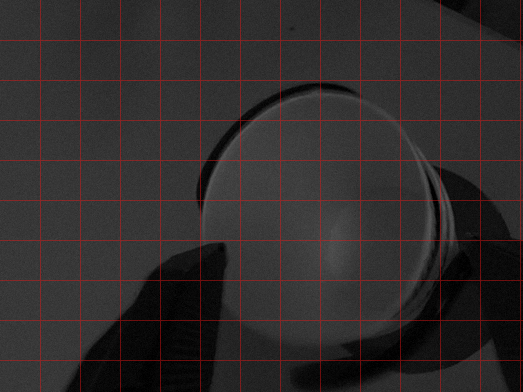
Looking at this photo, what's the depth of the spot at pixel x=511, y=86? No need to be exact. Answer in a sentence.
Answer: The range from the camera to the spot at pixel x=511, y=86 is 0.23 meters.
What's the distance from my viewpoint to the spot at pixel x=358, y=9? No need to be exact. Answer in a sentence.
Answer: Along the camera's viewing axis, the spot at pixel x=358, y=9 is 0.28 meters out.
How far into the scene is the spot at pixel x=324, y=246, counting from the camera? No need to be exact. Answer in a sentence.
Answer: In camera coordinates, the spot at pixel x=324, y=246 has a depth of 0.22 meters.
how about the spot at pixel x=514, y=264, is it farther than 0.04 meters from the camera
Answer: yes
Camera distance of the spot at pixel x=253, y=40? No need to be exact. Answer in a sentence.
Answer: Measured from the camera, the spot at pixel x=253, y=40 is 0.31 meters away.
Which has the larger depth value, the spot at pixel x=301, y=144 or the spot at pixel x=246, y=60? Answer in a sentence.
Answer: Of the spot at pixel x=301, y=144 and the spot at pixel x=246, y=60, the camera is farther from the spot at pixel x=246, y=60.
